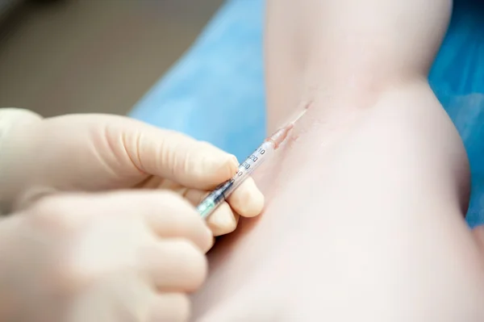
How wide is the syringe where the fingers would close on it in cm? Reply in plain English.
For the syringe, the width is 0.7 centimeters.
